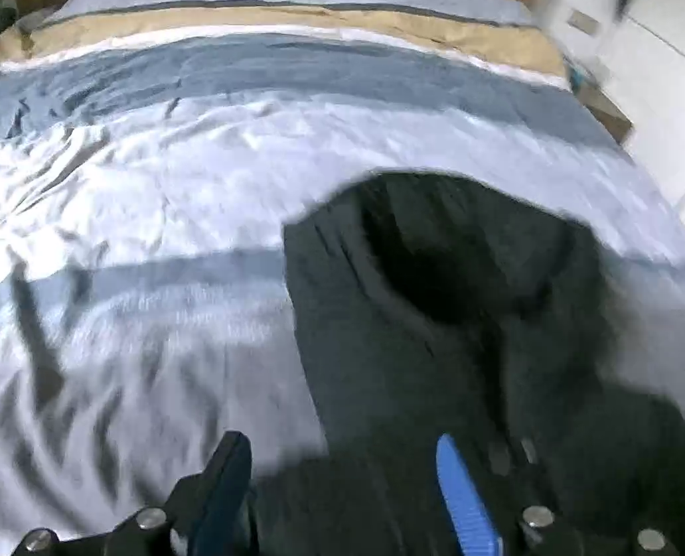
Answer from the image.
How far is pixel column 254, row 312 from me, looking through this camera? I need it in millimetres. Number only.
365
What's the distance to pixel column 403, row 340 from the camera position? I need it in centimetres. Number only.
29.4
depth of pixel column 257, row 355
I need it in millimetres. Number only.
340
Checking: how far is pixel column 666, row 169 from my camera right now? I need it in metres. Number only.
1.178
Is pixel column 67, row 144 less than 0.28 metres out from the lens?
Nope.
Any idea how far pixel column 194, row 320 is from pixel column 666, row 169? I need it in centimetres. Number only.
168.5
